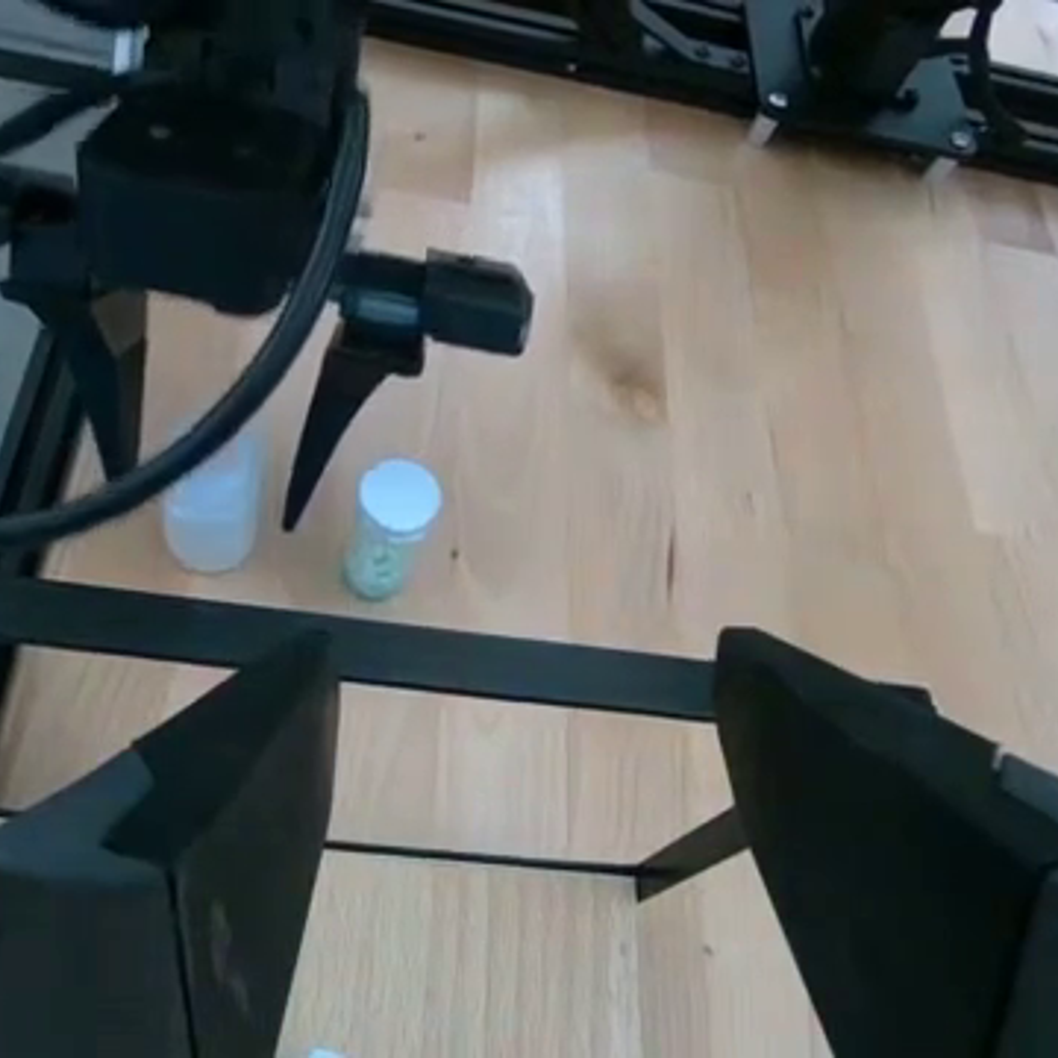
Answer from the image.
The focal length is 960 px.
Query: To pick up the white cap near (x=398, y=486), how wide is it across?
Result: roughly 2.5 cm
Query: Quick one: depth of the white cap near (x=398, y=486)?
Result: roughly 30.6 cm
